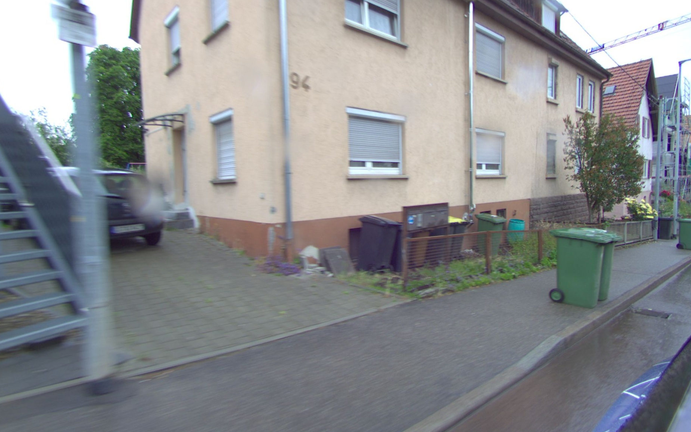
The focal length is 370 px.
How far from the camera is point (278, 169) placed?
244 inches

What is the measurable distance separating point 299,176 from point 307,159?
12.8 inches

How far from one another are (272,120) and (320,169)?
1.26 m

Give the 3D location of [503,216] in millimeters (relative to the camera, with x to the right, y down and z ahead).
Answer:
(4233, 27, 10010)

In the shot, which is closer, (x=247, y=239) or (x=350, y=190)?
(x=247, y=239)

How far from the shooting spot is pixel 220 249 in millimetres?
7171

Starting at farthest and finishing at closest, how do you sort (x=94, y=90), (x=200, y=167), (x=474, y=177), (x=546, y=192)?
(x=546, y=192) → (x=474, y=177) → (x=200, y=167) → (x=94, y=90)

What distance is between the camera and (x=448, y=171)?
31.6ft

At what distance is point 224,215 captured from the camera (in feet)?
25.1

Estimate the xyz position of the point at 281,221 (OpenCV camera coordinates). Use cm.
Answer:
(-110, 9, 629)

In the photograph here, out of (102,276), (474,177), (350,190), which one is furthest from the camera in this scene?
(474,177)

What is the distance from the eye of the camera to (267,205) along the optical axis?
6333 mm

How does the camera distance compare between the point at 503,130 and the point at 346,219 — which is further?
the point at 503,130

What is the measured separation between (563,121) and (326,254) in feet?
41.8

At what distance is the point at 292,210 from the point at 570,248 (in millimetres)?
4295

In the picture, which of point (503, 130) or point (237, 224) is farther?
point (503, 130)

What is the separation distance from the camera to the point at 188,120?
884 cm

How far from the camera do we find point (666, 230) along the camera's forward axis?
18.2m

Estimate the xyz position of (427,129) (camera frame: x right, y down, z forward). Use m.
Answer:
(1.97, -2.03, 8.95)

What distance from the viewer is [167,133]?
10101 millimetres

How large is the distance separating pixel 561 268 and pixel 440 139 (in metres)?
4.64

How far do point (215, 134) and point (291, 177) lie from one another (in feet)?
8.68

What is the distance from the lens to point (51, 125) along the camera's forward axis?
28793 millimetres
